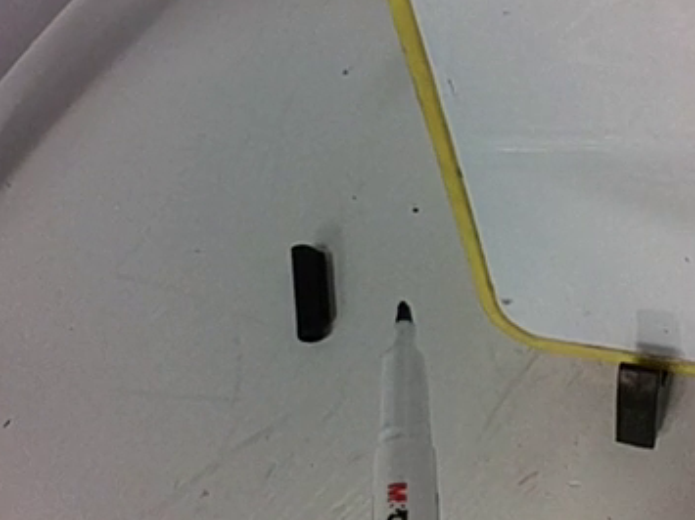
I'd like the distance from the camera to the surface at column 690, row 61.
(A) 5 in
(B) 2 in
(A) 5 in
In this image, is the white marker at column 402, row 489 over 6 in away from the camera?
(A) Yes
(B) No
(B) No
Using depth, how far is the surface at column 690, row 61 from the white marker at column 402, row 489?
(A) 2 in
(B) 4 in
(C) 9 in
(B) 4 in
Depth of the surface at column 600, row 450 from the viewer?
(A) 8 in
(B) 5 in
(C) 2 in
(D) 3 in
(A) 8 in
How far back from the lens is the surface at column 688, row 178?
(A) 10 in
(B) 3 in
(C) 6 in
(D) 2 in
(C) 6 in
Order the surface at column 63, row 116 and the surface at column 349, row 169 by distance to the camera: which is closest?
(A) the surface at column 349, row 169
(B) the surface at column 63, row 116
(A) the surface at column 349, row 169
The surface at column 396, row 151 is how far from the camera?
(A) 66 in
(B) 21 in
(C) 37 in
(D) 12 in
(D) 12 in
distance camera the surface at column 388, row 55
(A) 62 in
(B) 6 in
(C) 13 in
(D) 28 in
(C) 13 in
